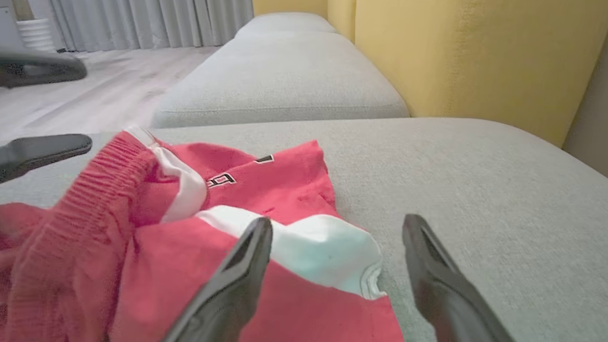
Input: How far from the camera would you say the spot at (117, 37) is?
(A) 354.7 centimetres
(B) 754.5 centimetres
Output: (A) 354.7 centimetres
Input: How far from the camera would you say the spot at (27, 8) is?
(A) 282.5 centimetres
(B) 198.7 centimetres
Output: (A) 282.5 centimetres
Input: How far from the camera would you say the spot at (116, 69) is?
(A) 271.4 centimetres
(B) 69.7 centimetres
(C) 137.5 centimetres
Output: (A) 271.4 centimetres
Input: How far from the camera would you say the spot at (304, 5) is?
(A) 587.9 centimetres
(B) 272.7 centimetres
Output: (B) 272.7 centimetres
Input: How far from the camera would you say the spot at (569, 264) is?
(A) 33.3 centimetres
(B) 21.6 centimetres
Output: (B) 21.6 centimetres
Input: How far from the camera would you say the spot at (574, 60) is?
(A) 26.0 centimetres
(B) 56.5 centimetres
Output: (B) 56.5 centimetres
